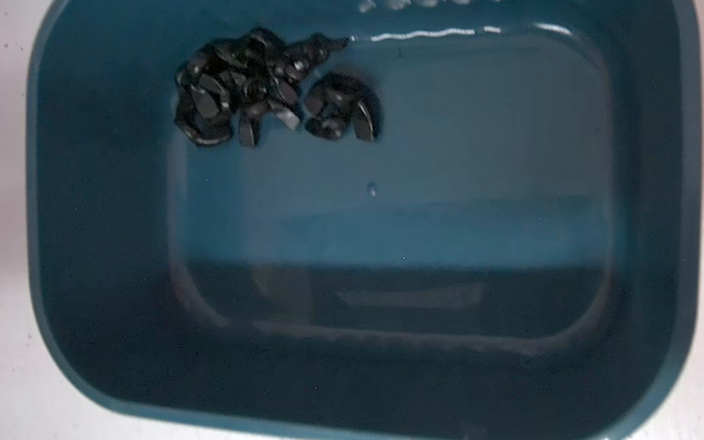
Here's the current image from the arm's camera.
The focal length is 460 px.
Between point (378, 249) and point (554, 156), the one closer to the camera is point (554, 156).
When point (578, 212) and point (191, 75) are compared by camera distance, the farther is point (191, 75).
In the real scene, point (514, 315) and point (578, 212) are separated by 5 cm, point to point.
The 3D distance between point (511, 262) and point (191, 75) comes to 18 cm.
Going straight from point (536, 282) to point (554, 156) covers 5 cm.
In this image, the depth of point (536, 282) is roughly 19 cm.
